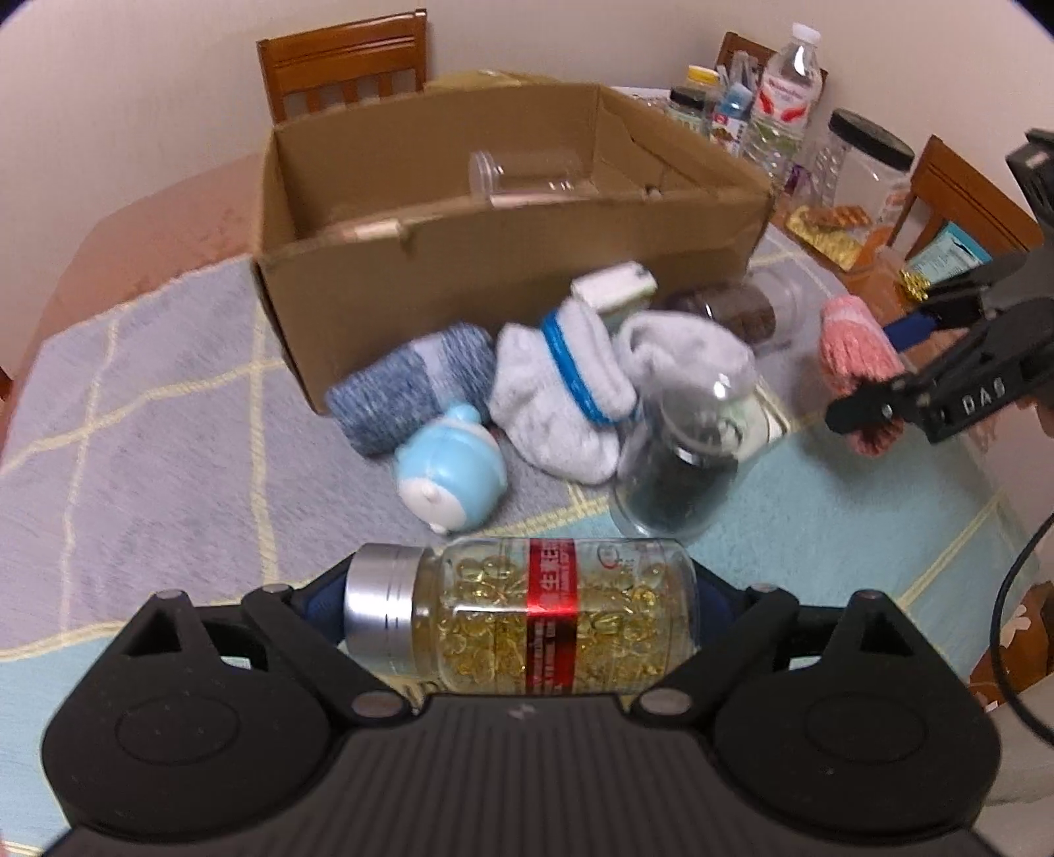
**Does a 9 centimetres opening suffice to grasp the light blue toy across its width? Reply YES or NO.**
YES.

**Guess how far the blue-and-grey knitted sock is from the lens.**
It's about 20.6 centimetres away.

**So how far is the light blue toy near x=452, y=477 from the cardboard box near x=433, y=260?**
roughly 9.3 centimetres

